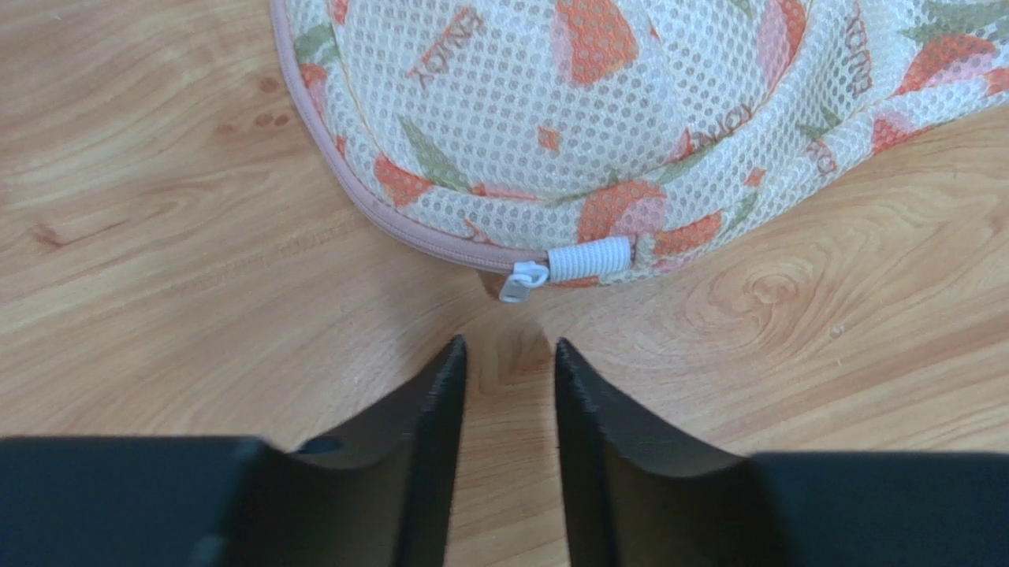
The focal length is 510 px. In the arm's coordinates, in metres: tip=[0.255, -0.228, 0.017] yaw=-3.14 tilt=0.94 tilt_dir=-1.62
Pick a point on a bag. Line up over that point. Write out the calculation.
Bag: pixel (593, 107)
Spot straight below the gripper: (507, 351)
Error right in the image ≈ 0.018 m
Error up in the image ≈ 0.063 m
Image right, in the arm's axes = (cos(yaw), sin(yaw)) = (cos(-3.14), sin(-3.14)) = (-1.000, -0.002)
Image up, in the arm's axes = (-sin(yaw), cos(yaw)) = (0.002, -1.000)
Move = error right × image right + error up × image up = 0.018 × (-1.000, -0.002) + 0.063 × (0.002, -1.000) = (-0.018, -0.063) m
New position = tip + move = (0.255, -0.228) + (-0.018, -0.063) = (0.237, -0.291) m
Distance to move = √((-0.018)² + (-0.063)²) = 0.066 m
Lined up to begin with (within 0.02 m)? 0.066 ≥ 0.02, so no
